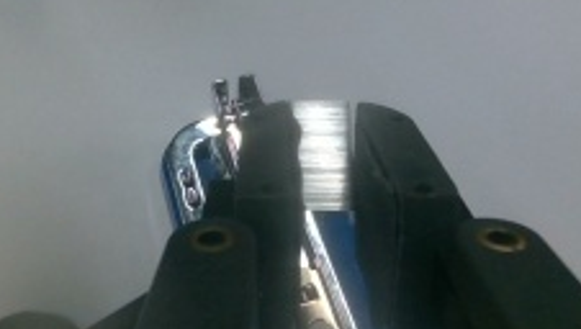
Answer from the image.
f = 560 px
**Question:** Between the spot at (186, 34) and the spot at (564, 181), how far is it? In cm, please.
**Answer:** ~16.4 centimeters

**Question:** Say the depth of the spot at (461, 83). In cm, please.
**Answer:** ~23.6 centimeters

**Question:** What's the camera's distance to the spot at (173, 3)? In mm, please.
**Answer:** ~253 millimeters

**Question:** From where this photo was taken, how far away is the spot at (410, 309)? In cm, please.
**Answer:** ~7.9 centimeters

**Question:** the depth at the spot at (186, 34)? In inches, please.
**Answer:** ~9.6 inches

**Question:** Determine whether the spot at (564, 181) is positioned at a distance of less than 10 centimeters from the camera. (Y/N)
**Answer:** N

